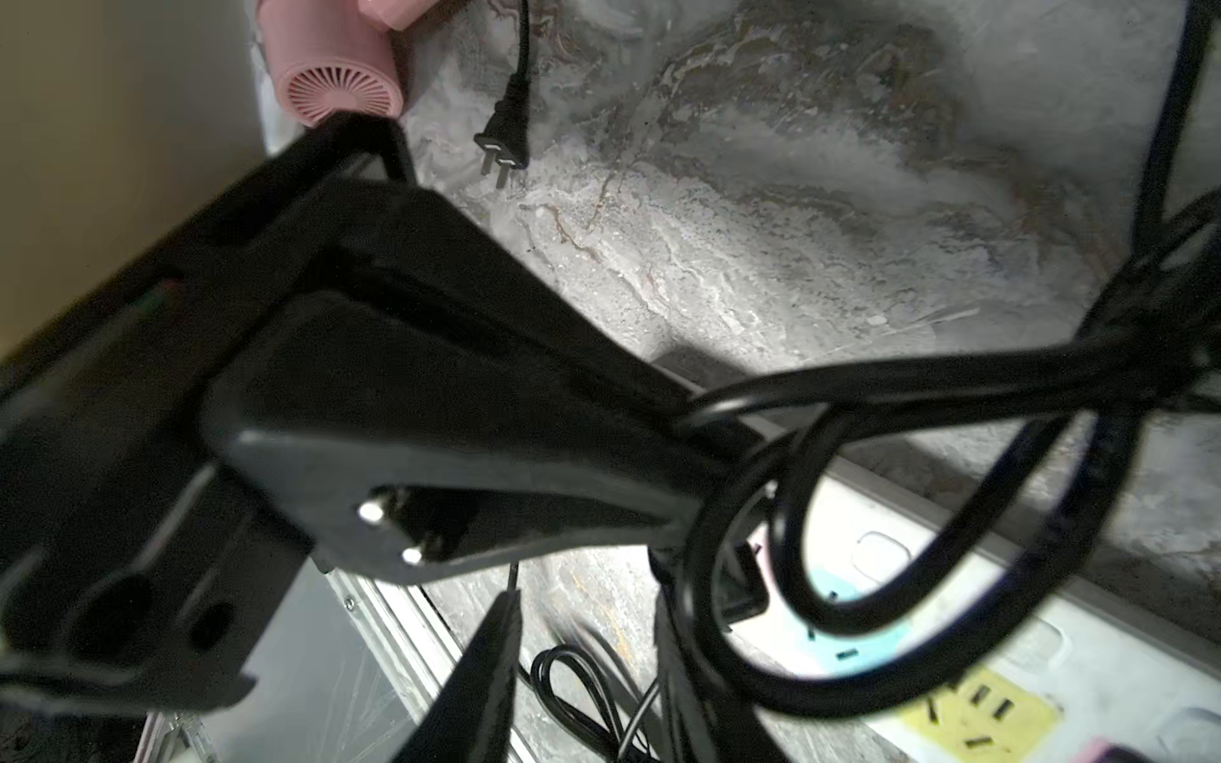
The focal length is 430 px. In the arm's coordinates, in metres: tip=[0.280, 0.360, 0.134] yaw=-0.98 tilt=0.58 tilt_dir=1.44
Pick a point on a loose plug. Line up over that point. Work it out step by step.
Loose plug: pixel (507, 141)
Where the gripper would land: (706, 465)
Offset right in the image ≈ -0.107 m
Offset up in the image ≈ 0.153 m
Image right, in the arm's axes = (cos(yaw), sin(yaw)) = (cos(-0.98), sin(-0.98)) = (0.557, -0.830)
Image up, in the arm's axes = (-sin(yaw), cos(yaw)) = (0.830, 0.557)
Move = offset right × image right + offset up × image up = -0.107 × (0.557, -0.830) + 0.153 × (0.830, 0.557) = (0.067, 0.174) m
Goal = tip + move = (0.280, 0.360) + (0.067, 0.174) = (0.347, 0.534) m
Length of the move = √(0.067² + 0.174²) = 0.186 m
Already lined up (within 0.02 m)? 0.186 ≥ 0.02, so no
